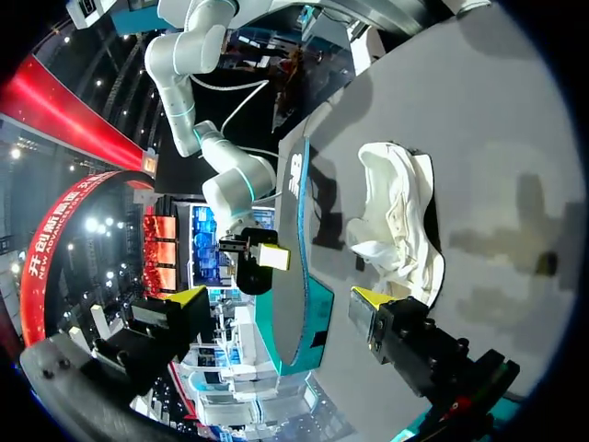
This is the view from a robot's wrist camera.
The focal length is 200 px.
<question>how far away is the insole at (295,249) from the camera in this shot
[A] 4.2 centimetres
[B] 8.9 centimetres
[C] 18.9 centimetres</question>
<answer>C</answer>
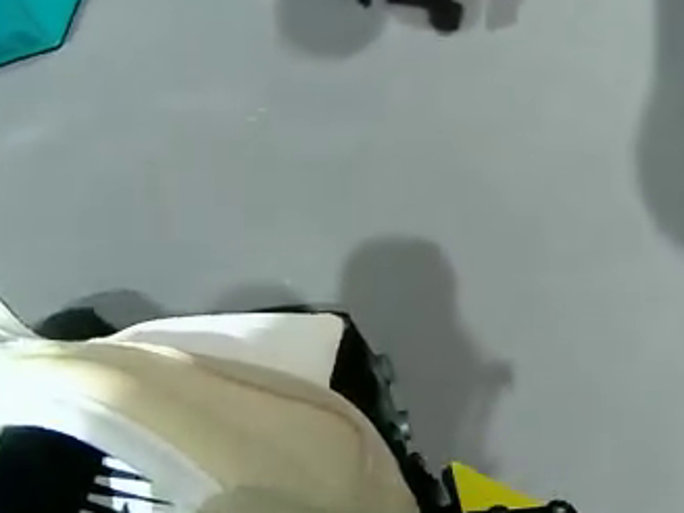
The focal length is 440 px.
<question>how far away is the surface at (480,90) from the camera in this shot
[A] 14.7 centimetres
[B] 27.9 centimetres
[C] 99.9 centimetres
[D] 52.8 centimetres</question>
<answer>B</answer>
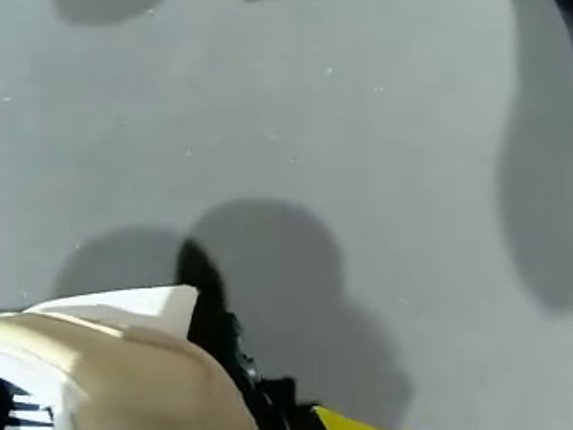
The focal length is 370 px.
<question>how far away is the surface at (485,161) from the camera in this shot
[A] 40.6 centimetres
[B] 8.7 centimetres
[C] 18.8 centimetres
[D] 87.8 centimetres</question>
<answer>C</answer>
